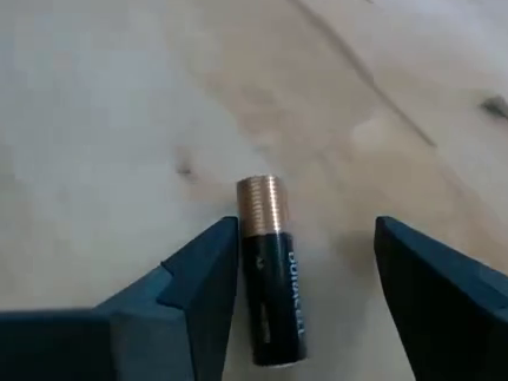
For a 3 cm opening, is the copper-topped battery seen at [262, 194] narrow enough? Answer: yep
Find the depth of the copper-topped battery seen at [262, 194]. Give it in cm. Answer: 11.1 cm
